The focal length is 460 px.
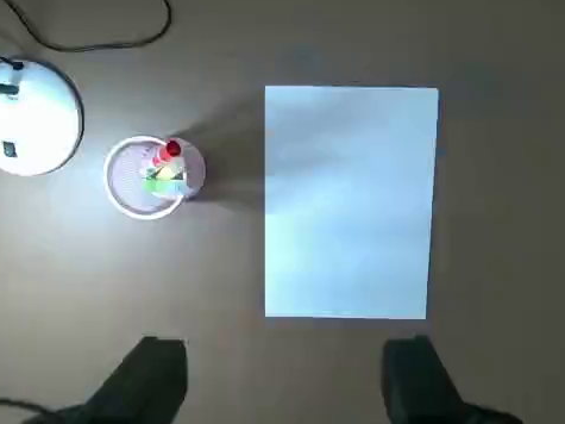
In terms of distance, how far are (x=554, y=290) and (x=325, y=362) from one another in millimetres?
318

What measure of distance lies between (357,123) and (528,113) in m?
0.21

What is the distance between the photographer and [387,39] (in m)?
0.54

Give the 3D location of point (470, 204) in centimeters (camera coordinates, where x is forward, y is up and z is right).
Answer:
(56.7, 1.0, 23.9)

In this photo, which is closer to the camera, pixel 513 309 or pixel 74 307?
pixel 513 309

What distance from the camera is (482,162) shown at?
557mm

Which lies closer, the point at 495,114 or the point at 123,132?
the point at 495,114

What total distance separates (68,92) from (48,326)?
309 mm

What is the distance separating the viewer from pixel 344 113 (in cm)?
55.9

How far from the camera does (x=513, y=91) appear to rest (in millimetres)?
539

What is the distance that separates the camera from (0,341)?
0.64 m

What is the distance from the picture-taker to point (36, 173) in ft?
1.94

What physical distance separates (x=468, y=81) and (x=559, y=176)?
0.17 metres

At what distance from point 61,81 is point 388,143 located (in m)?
0.40

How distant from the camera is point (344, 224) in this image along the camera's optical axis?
58.3 centimetres

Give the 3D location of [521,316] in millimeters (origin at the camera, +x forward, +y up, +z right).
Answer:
(589, -138, 317)

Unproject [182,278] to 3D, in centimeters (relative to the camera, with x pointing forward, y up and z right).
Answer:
(61.1, -8.6, -12.9)

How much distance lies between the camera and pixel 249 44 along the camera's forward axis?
0.55 metres

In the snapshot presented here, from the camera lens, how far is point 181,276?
0.61m

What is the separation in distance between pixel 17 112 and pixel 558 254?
2.276ft

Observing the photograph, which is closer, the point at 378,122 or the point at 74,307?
the point at 378,122

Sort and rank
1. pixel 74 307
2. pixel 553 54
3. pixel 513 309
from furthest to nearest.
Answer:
1. pixel 74 307
2. pixel 513 309
3. pixel 553 54

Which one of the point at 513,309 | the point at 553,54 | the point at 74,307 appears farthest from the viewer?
the point at 74,307
